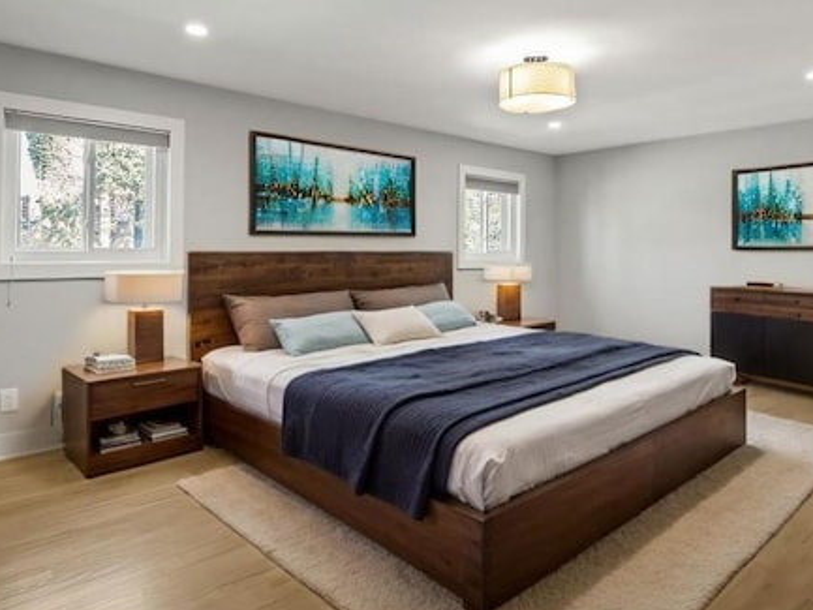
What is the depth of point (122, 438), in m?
3.299
